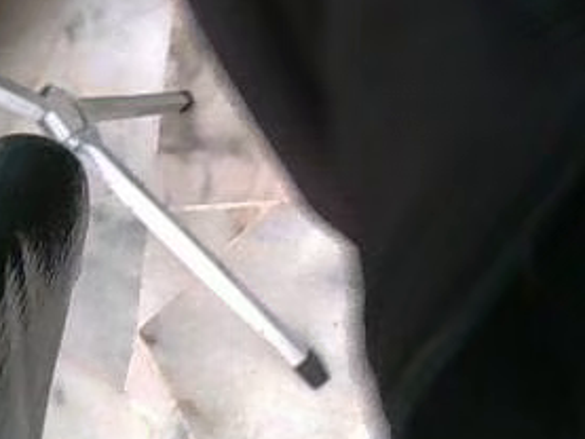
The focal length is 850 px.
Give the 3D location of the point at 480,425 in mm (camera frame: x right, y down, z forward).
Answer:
(19, 21, 89)

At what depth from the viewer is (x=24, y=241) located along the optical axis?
7.7 cm

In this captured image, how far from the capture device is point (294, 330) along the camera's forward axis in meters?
0.890

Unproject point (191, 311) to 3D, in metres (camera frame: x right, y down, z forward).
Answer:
(-0.115, 0.103, 0.961)

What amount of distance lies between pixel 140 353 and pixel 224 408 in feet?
0.446

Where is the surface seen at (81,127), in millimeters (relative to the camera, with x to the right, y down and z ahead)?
(-196, -84, 774)

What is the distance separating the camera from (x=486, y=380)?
0.088m

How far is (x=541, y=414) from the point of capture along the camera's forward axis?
9.0 centimetres

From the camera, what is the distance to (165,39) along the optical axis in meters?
1.140

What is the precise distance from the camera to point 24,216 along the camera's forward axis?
3.07 inches

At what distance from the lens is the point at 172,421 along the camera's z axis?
36.44 inches

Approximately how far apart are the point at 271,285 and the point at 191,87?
12.07 inches

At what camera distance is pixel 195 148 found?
1.036m

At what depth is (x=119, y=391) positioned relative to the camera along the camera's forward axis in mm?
973
